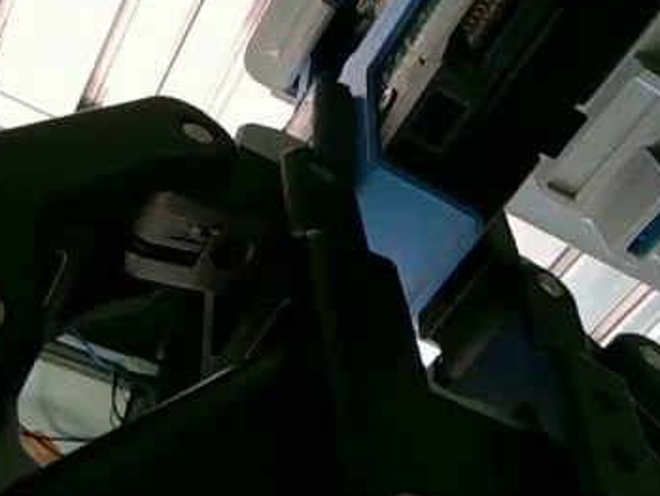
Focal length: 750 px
Of the two, point (551, 351) and point (647, 292), the one nearest the camera is point (551, 351).
The real-world distance between point (218, 190) and point (138, 495) is approximately 5.2 cm.
Going straight from point (647, 292) to point (263, 250) covers 25.9 cm.
Comparing point (218, 190) and point (138, 495), the smaller distance from the camera belongs to point (138, 495).
